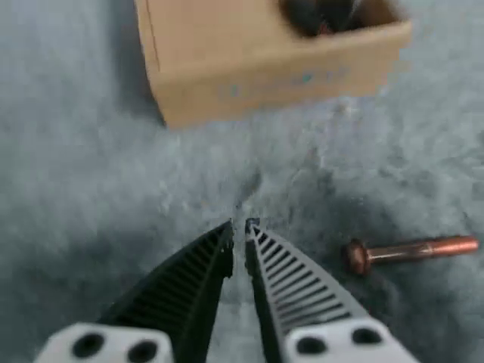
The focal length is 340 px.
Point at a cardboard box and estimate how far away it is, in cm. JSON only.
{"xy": [265, 68], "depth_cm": 18.5}
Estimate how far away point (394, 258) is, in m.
0.187
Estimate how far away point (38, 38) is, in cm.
27.0
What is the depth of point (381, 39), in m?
0.188
